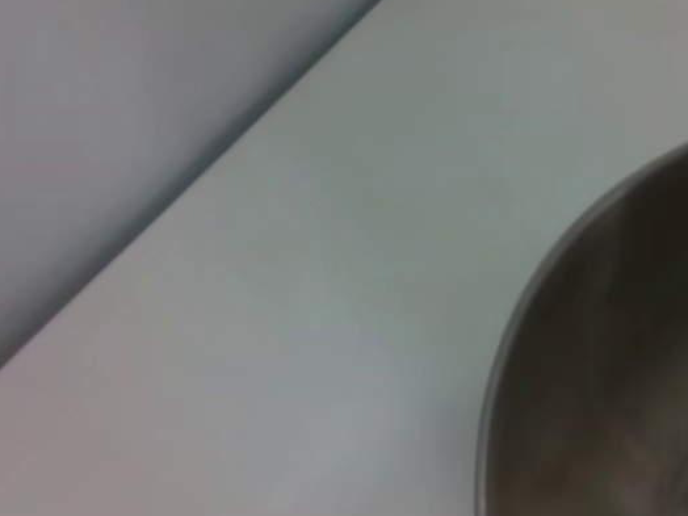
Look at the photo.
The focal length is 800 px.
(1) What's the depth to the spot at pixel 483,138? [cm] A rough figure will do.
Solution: 34 cm
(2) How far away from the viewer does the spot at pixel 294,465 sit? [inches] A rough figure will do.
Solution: 11 in
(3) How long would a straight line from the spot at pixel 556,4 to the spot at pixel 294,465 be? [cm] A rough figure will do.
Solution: 24 cm
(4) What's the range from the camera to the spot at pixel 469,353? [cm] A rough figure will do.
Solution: 29 cm
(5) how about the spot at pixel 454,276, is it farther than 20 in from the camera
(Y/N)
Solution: N
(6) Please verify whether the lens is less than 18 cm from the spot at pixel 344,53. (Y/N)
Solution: N
